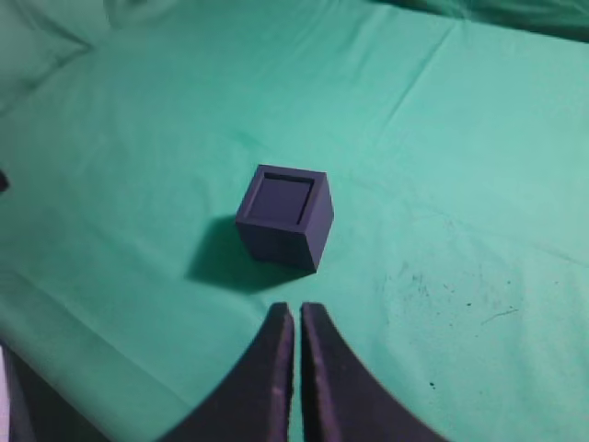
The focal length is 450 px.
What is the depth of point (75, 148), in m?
0.730
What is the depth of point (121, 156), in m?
0.699
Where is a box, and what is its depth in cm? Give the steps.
Pixel: (281, 241)
Edge pixels: (272, 262), (297, 169)
Apparent size = √((297 − 272)² + (262 − 169)²) = 96 px
Actual size ≈ 11.1 cm
Distance from the camera = focal length × actual size ÷ apparent size = 450 × 11.1 ÷ 96 = 52.0 cm
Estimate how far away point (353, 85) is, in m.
0.698
